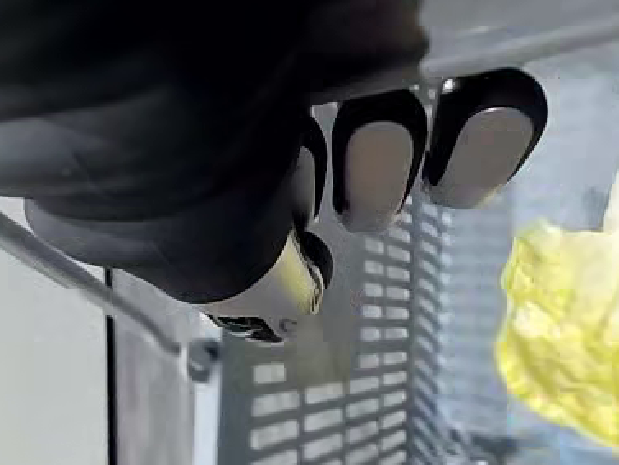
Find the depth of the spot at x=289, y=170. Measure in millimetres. approx. 79 mm
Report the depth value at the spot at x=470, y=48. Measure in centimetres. approx. 6.9 cm
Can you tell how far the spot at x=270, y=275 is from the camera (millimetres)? approx. 93 mm
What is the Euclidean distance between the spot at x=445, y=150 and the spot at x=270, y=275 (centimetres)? approx. 4.3 cm
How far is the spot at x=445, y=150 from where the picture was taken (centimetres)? approx. 10.2 cm
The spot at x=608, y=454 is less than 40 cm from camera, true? yes
